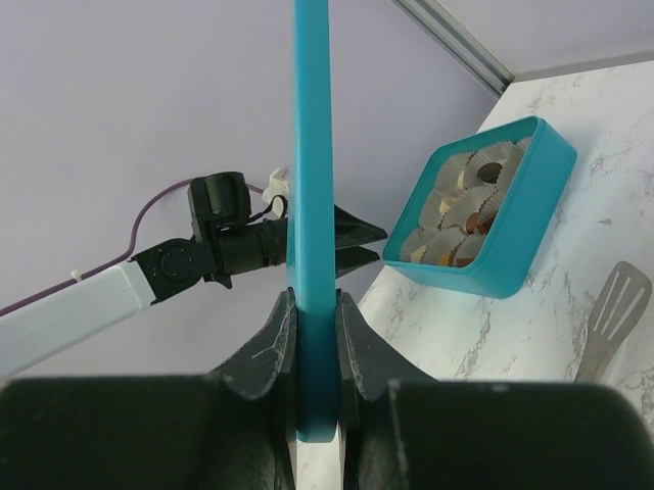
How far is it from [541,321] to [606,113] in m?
0.231

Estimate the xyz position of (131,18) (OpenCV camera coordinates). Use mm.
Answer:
(-259, -303, 526)

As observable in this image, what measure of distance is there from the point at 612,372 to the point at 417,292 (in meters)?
0.260

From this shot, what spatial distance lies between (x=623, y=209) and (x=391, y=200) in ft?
1.215

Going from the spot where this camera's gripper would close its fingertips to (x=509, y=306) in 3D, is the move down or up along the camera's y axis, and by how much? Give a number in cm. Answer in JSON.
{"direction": "down", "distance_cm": 3.8}

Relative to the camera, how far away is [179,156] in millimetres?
589

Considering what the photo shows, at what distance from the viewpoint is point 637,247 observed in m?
0.307

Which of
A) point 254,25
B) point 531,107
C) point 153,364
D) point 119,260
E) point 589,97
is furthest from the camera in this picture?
point 153,364

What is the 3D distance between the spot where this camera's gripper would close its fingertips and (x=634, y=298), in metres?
0.268

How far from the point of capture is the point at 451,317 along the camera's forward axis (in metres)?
0.444

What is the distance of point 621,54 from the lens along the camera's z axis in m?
0.428

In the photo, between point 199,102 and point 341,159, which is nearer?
point 199,102

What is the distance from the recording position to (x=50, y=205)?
0.569 metres

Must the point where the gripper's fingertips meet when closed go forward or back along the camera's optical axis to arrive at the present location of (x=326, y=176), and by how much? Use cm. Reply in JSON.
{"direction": "back", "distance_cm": 2.0}

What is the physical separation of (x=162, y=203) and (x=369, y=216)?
1.077ft

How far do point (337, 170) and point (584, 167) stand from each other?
0.347 metres

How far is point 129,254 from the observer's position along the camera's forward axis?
612 millimetres

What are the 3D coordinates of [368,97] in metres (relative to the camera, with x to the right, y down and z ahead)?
(0.067, -0.231, 0.619)

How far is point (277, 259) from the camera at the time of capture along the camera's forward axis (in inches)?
19.42

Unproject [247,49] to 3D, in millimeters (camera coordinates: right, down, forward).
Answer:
(-110, -281, 566)

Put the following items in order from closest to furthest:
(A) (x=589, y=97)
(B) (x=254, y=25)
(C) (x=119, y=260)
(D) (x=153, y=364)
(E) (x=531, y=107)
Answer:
(A) (x=589, y=97)
(E) (x=531, y=107)
(B) (x=254, y=25)
(C) (x=119, y=260)
(D) (x=153, y=364)

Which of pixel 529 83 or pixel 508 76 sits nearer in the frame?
pixel 529 83

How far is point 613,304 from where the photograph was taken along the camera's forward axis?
29.9 centimetres

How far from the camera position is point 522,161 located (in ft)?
1.254

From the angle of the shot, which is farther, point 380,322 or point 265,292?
point 265,292

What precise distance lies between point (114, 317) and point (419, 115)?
0.521 metres

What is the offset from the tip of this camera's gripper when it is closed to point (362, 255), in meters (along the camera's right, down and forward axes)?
(0.051, -0.008, 0.387)
